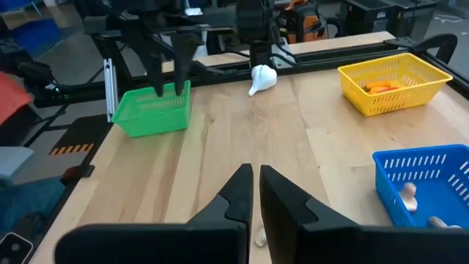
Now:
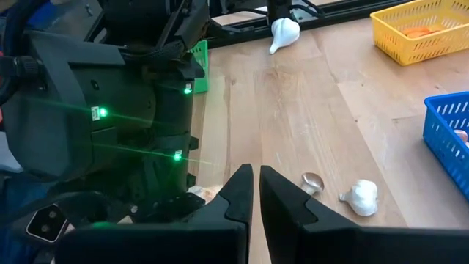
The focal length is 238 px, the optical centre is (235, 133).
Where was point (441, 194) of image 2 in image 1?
hidden
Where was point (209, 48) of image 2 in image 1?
[194, 86]
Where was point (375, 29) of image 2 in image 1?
[342, 81]
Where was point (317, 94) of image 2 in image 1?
[287, 139]
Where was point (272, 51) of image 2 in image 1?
[250, 94]
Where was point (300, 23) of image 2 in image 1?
[278, 70]
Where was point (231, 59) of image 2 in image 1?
[212, 98]
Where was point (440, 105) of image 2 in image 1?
[387, 159]
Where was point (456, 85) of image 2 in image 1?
[409, 138]
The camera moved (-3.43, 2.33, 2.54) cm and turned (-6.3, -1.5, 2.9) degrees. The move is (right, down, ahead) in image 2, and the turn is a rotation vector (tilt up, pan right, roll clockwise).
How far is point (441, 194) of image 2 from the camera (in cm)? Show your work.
In image 1: hidden, so can't triangulate
Depth ≈ 25.5 cm
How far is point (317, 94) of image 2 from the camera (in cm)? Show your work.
In image 1: (287, 139)
Lens distortion: small
Corrected for the turn = (287, 139) rotated by (6.3, 1.5, -2.9) degrees = (293, 110)
Disparity in x = 293 − 317 = -24 px
Pixels from centre = 293 − 235 = 58 px
Depth = (focal length × move right − pixels from centre × move ahead) / disparity = (238 × (-3.43) − 58 × 2.54) / (-24) = (-816.34 − 147.32) / (-24) = -963.66 / (-24) = 40.2 cm
